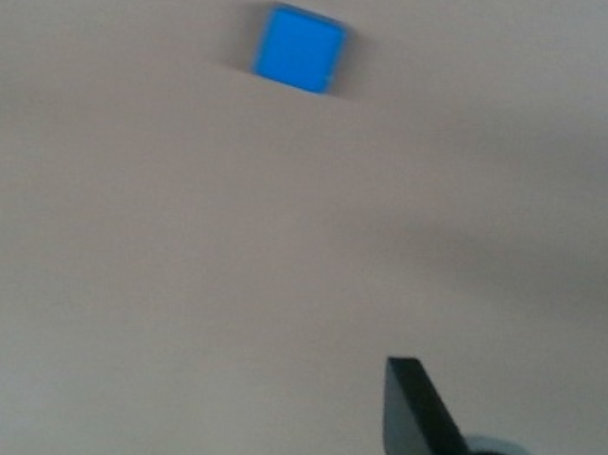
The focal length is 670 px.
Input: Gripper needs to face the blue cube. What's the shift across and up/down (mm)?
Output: right 56 and up 79
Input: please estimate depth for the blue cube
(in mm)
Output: 467
